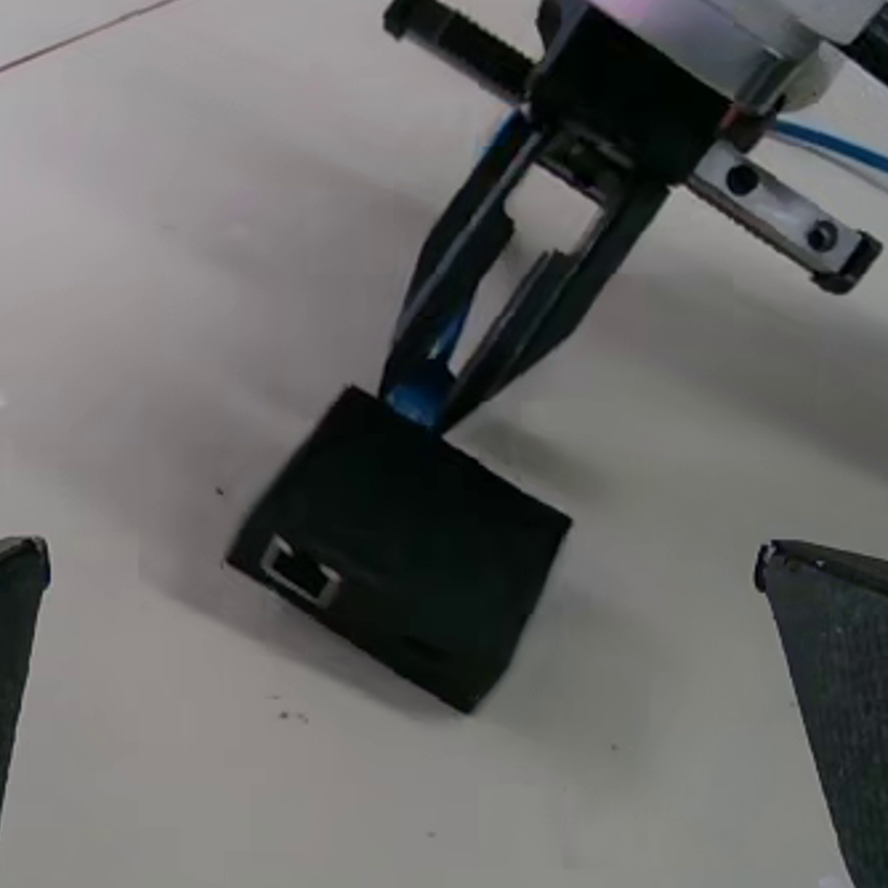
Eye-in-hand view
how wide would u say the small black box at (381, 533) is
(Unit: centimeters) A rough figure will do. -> Around 5 cm
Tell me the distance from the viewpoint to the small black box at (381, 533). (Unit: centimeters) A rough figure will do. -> Around 20 cm
